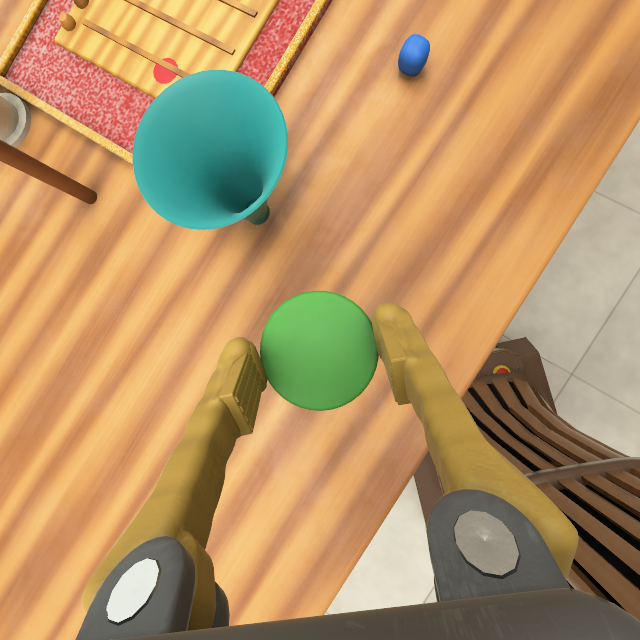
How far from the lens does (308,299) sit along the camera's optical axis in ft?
0.451

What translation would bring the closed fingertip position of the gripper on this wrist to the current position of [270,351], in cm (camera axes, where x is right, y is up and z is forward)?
(-2.3, -0.2, 0.3)

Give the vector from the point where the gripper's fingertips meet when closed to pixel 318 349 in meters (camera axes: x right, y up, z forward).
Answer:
(0.001, -0.001, 0.000)

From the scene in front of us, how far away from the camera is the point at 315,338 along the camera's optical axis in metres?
0.136

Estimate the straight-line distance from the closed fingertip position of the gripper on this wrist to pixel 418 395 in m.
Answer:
0.061

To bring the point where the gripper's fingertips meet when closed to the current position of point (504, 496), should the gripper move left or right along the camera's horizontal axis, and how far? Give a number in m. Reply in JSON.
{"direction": "right", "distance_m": 0.037}

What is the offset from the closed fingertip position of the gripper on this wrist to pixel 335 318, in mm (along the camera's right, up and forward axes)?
(9, 14, 0)

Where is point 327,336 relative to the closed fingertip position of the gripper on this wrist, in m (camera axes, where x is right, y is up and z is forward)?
(0.005, 0.006, 0.000)

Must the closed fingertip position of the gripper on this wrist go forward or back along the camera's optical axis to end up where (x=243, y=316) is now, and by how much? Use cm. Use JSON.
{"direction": "forward", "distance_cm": 14.7}

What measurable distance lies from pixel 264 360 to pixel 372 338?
0.055 m

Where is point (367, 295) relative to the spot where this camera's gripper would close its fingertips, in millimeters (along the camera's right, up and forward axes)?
(48, 38, 134)

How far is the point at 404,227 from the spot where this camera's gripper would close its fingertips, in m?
0.188

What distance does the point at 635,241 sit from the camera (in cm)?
94.5

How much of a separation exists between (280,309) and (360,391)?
5.7cm

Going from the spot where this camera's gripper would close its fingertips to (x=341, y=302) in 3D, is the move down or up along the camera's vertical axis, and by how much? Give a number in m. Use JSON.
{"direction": "up", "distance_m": 0.022}

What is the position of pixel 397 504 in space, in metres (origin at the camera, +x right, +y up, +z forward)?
(0.282, -0.672, 0.997)

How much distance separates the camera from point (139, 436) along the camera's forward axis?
29.0 centimetres

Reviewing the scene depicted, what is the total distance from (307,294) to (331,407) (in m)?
0.057

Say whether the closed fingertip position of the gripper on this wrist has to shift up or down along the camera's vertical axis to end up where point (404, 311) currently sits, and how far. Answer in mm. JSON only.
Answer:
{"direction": "up", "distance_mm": 17}

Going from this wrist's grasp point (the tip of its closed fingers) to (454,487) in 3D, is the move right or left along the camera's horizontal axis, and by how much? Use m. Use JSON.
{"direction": "right", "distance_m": 0.030}
